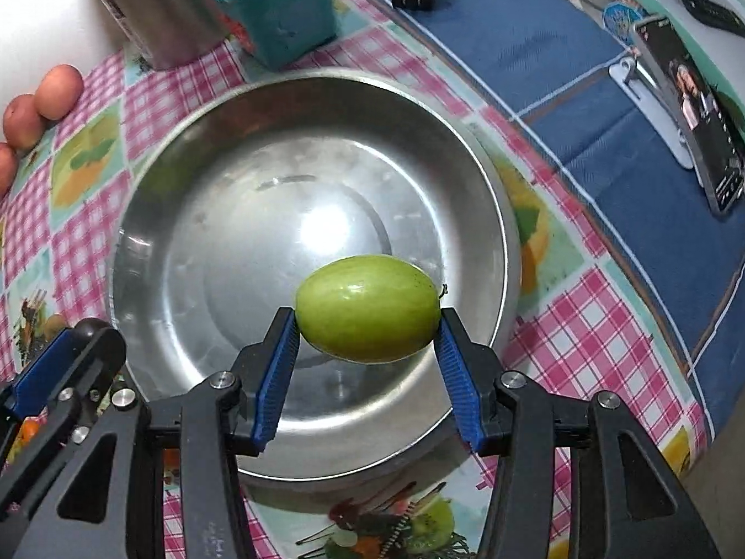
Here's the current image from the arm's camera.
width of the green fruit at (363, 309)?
4.8 cm.
